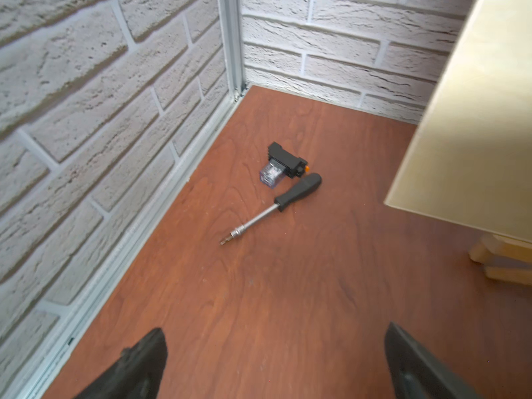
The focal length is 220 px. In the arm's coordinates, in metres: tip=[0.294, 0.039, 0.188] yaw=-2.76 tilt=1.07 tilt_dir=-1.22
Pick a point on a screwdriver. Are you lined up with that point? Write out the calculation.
Screwdriver: at (274, 207)
Going straight down, the gripper lands at: (271, 354)
Gap right in the picture ≈ 0.003 m
Gap up in the picture ≈ 0.177 m
Picture right, in the arm's axes = (cos(yaw), sin(yaw)) = (cos(-2.76), sin(-2.76)) = (-0.928, -0.372)
Picture up, in the arm's axes = (-sin(yaw), cos(yaw)) = (0.372, -0.928)
Move = gap right · picture right + gap up · picture up = 0.003 · (-0.928, -0.372) + 0.177 · (0.372, -0.928) = (0.063, -0.165) m
New position = tip + move = (0.294, 0.039) + (0.063, -0.165) = (0.357, -0.126) m
Distance to move = √(0.063² + (-0.165)²) = 0.177 m
Lined up (within 0.02 m)? 0.177 ≥ 0.02, so no
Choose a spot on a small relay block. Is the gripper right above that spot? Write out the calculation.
Small relay block: at (283, 165)
Going straight down, the gripper lands at: (271, 354)
Gap right in the picture ≈ 0.018 m
Gap up in the picture ≈ 0.250 m
Picture right, in the arm's axes = (cos(yaw), sin(yaw)) = (cos(-2.76), sin(-2.76)) = (-0.928, -0.372)
Picture up, in the arm's axes = (-sin(yaw), cos(yaw)) = (0.372, -0.928)
Move = gap right · picture right + gap up · picture up = 0.018 · (-0.928, -0.372) + 0.250 · (0.372, -0.928) = (0.076, -0.239) m
New position = tip + move = (0.294, 0.039) + (0.076, -0.239) = (0.370, -0.200) m
Distance to move = √(0.076² + (-0.239)²) = 0.251 m
Lined up (within 0.02 m)? 0.251 ≥ 0.02, so no
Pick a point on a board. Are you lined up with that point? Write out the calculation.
Board: at (515, 120)
Going straight down, the gripper lands at: (271, 354)
Gap right in the picture ≈ 0.226 m
Gap up in the picture ≈ 0.165 m
Picture right, in the arm's axes = (cos(yaw), sin(yaw)) = (cos(-2.76), sin(-2.76)) = (-0.928, -0.372)
Picture up, in the arm's axes = (-sin(yaw), cos(yaw)) = (0.372, -0.928)
Move = gap right · picture right + gap up · picture up = 0.226 · (-0.928, -0.372) + 0.165 · (0.372, -0.928) = (-0.148, -0.237) m
New position = tip + move = (0.294, 0.039) + (-0.148, -0.237) = (0.146, -0.198) m
Distance to move = √((-0.148)² + (-0.237)²) = 0.279 m
Lined up (within 0.02 m)? 0.279 ≥ 0.02, so no
